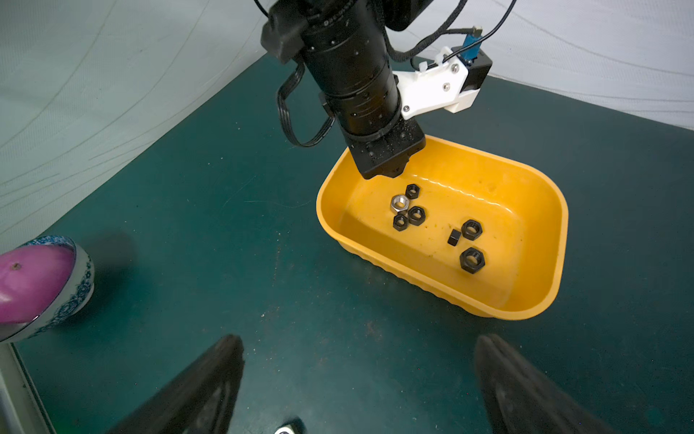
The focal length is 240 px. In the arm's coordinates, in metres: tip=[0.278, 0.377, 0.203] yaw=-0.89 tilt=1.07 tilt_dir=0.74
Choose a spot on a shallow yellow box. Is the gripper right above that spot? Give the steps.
Shallow yellow box: pixel (480, 186)
Going straight down, the gripper lands at: (374, 375)
Error right in the picture ≈ 0.146 m
Error up in the picture ≈ 0.193 m
Picture right, in the arm's axes = (cos(yaw), sin(yaw)) = (cos(-0.89), sin(-0.89)) = (0.629, -0.777)
Picture up, in the arm's axes = (-sin(yaw), cos(yaw)) = (0.777, 0.629)
Move = error right × picture right + error up × picture up = 0.146 × (0.629, -0.777) + 0.193 × (0.777, 0.629) = (0.242, 0.008) m
Goal = tip + move = (0.278, 0.377) + (0.242, 0.008) = (0.520, 0.385) m
Distance to move = √(0.242² + 0.008²) = 0.242 m
Lined up (within 0.02 m)? 0.242 ≥ 0.02, so no
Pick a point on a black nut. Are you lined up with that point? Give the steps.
Black nut: pixel (471, 256)
Going straight down, the gripper lands at: (374, 375)
Error right in the picture ≈ 0.122 m
Error up in the picture ≈ 0.114 m
Picture right, in the arm's axes = (cos(yaw), sin(yaw)) = (cos(-0.89), sin(-0.89)) = (0.629, -0.777)
Picture up, in the arm's axes = (-sin(yaw), cos(yaw)) = (0.777, 0.629)
Move = error right × picture right + error up × picture up = 0.122 × (0.629, -0.777) + 0.114 × (0.777, 0.629) = (0.165, -0.023) m
Goal = tip + move = (0.278, 0.377) + (0.165, -0.023) = (0.443, 0.354) m
Distance to move = √(0.165² + (-0.023)²) = 0.167 m
Lined up (within 0.02 m)? 0.167 ≥ 0.02, so no
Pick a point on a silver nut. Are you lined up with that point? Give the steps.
Silver nut: pixel (398, 202)
Going straight down, the gripper lands at: (374, 375)
Error right in the picture ≈ 0.041 m
Error up in the picture ≈ 0.189 m
Picture right, in the arm's axes = (cos(yaw), sin(yaw)) = (cos(-0.89), sin(-0.89)) = (0.629, -0.777)
Picture up, in the arm's axes = (-sin(yaw), cos(yaw)) = (0.777, 0.629)
Move = error right × picture right + error up × picture up = 0.041 × (0.629, -0.777) + 0.189 × (0.777, 0.629) = (0.173, 0.087) m
Goal = tip + move = (0.278, 0.377) + (0.173, 0.087) = (0.451, 0.464) m
Distance to move = √(0.173² + 0.087²) = 0.194 m
Lined up (within 0.02 m)? 0.194 ≥ 0.02, so no
